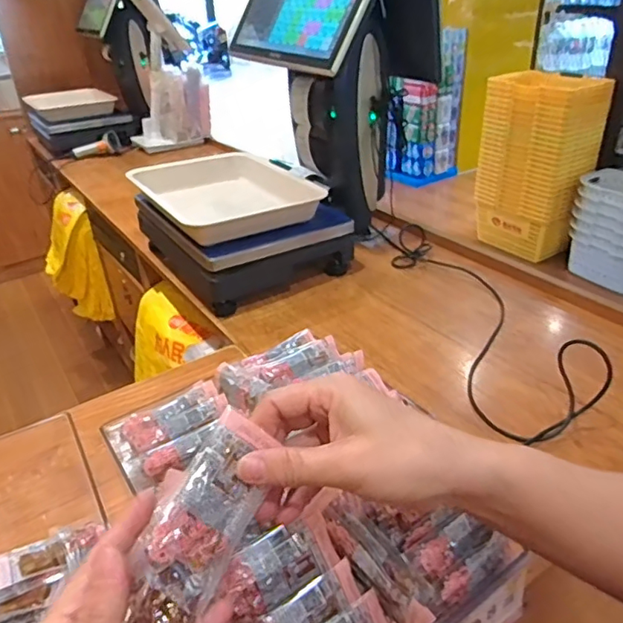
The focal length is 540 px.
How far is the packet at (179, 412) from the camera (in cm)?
42.7
